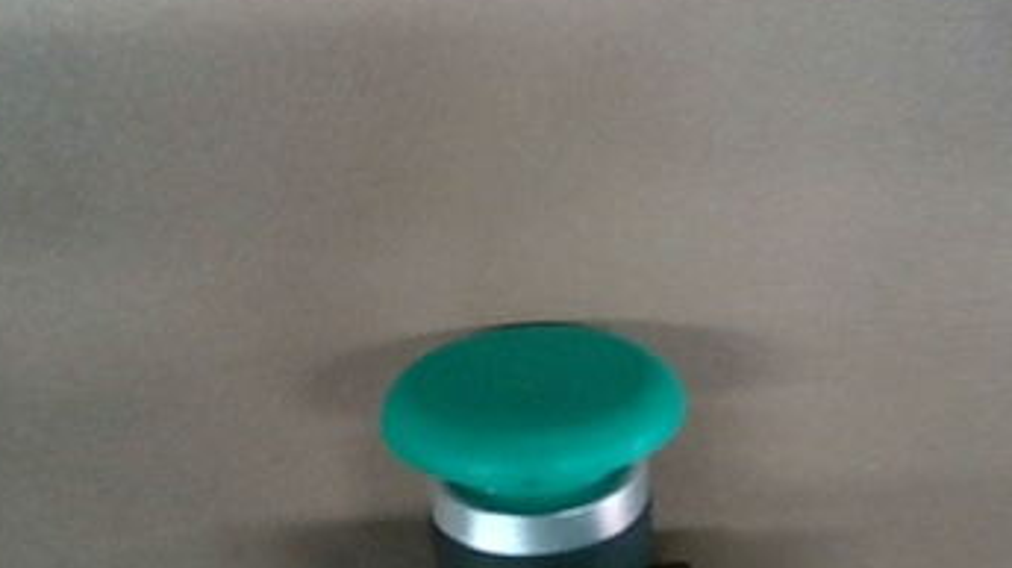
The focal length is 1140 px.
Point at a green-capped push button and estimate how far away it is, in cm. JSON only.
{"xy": [531, 413], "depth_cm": 14.0}
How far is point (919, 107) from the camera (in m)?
0.16
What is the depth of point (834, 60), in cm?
15.5
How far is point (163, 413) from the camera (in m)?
0.17
